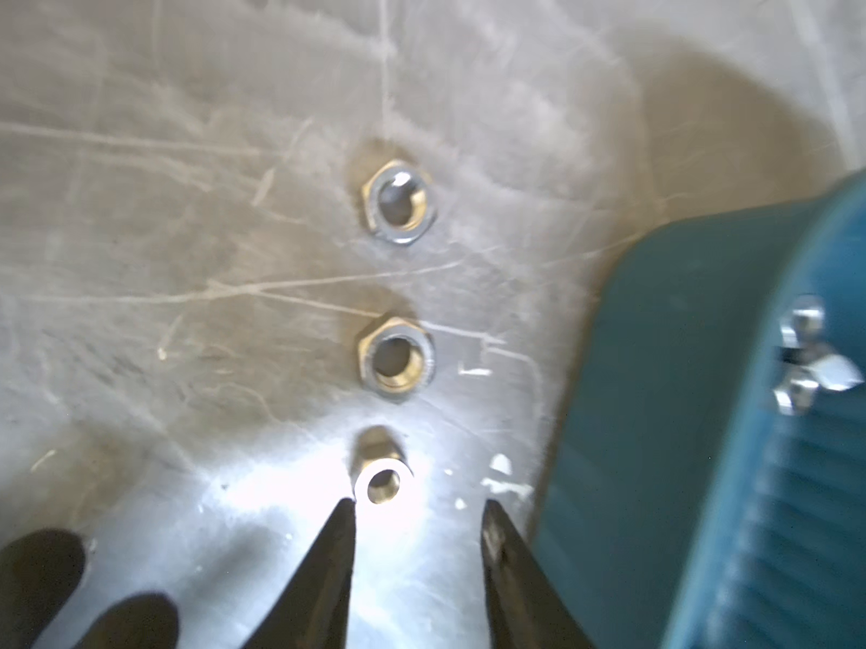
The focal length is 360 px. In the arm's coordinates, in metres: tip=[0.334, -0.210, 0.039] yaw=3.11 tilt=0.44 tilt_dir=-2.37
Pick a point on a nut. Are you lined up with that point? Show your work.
Nut: pixel (397, 194)
Going straight down, the gripper lands at: (386, 460)
Offset right in the image ≈ 0.006 m
Offset up in the image ≈ 0.082 m
Image right, in the arm's axes = (cos(yaw), sin(yaw)) = (cos(3.11), sin(3.11)) = (-1.000, 0.032)
Image up, in the arm's axes = (-sin(yaw), cos(yaw)) = (-0.032, -1.000)
Move = offset right · image right + offset up · image up = 0.006 · (-1.000, 0.032) + 0.082 · (-0.032, -1.000) = (-0.009, -0.082) m
Target = tip + move = (0.334, -0.210) + (-0.009, -0.082) = (0.325, -0.292) m
Distance to move = √((-0.009)² + (-0.082)²) = 0.082 m
Lined up (within 0.02 m)? 0.082 ≥ 0.02, so no
